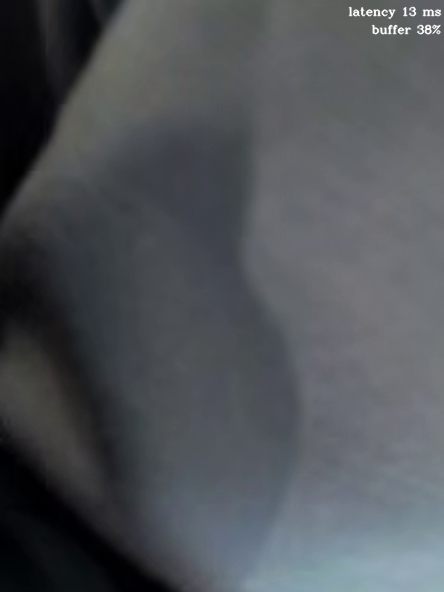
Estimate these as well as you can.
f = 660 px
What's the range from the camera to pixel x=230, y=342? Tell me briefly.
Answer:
67 mm or so.
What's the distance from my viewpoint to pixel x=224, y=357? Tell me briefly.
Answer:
Close to 67 mm.
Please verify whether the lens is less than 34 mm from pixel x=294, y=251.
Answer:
No.
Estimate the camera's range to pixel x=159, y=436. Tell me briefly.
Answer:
Somewhere near 69 mm.
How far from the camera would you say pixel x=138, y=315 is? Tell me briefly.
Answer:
Approximately 72 mm.
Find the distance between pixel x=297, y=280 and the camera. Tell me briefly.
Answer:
Pixel x=297, y=280 sits about 66 mm away.
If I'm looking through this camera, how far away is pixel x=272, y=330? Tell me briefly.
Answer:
Depth: 67 mm.
